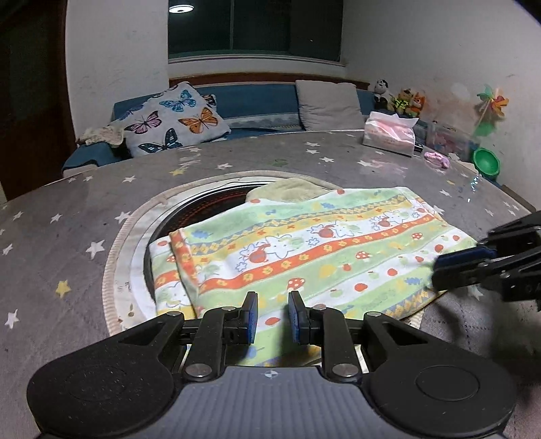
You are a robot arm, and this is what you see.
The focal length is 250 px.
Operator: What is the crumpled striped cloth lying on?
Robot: It is lying on the dark surface with a star print.
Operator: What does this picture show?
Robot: It shows a striped, patterned cloth bunched up on a dark star-print surface in front of a black gripper, with cushions on a blue seat behind.
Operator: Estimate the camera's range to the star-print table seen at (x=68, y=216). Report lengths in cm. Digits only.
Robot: 27.1
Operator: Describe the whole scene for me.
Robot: A crumpled cloth with colorful stripes lies on a dark surface printed with stars, and black gripper parts show at the bottom and right edges. Behind it are patterned and plain cushions on a blue seat, a tissue pack and some small colorful items. A pale wall and a dark window are in the background.
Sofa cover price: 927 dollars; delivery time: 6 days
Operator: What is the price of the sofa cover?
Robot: 927 dollars
